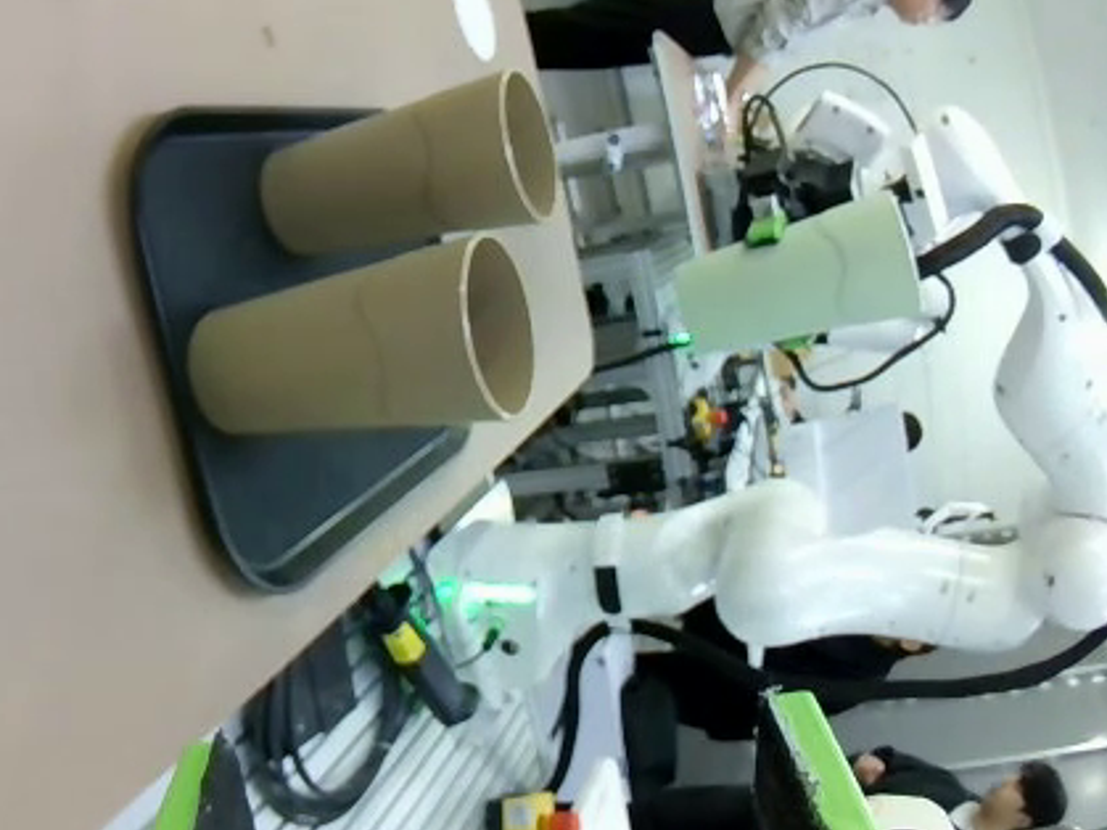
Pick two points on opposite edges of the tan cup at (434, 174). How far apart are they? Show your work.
True size ≈ 16.9 cm
Opposite edges: (272, 229), (551, 136)
Size in the image = sqrt((551 - 272)^2 + (229 - 136)^2) = 294 px
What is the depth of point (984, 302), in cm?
421.1
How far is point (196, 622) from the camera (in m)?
0.453
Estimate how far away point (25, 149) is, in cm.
38.8
